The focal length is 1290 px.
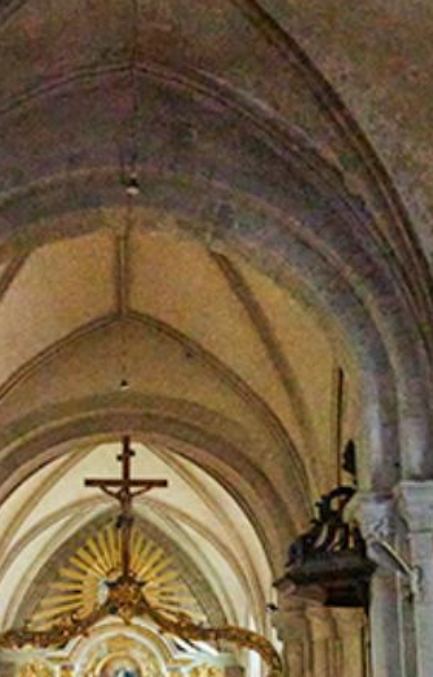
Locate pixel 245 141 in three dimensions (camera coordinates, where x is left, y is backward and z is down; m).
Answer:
(-0.29, -13.86, -2.04)

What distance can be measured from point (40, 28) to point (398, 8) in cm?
341

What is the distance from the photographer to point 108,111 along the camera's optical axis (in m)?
13.9

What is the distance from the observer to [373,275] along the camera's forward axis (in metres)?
13.4

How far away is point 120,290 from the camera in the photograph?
726 inches

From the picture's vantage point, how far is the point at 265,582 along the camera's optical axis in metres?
25.5

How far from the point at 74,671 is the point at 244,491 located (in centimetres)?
1270

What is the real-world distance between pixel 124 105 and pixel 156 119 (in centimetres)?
37

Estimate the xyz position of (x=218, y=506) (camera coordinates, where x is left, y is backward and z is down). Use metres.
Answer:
(-0.04, -26.14, 3.42)

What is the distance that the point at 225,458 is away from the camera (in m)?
19.9

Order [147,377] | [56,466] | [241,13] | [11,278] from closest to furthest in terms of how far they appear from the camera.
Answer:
[241,13] < [11,278] < [147,377] < [56,466]

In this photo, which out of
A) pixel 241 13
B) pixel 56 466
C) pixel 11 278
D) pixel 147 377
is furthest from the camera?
pixel 56 466

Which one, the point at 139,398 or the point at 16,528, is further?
the point at 16,528

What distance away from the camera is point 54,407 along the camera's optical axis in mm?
19702

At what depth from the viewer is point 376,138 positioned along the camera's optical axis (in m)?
12.9

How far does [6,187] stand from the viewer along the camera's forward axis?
13.5 m

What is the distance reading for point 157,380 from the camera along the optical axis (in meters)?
19.9

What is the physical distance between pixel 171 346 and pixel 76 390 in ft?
5.48

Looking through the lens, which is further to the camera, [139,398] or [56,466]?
[56,466]

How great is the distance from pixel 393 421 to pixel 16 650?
20.1 m

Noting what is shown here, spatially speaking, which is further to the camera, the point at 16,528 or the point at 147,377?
the point at 16,528

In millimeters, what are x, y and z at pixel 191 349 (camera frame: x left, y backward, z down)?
(368, -19204, 167)

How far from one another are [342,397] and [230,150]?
182 inches
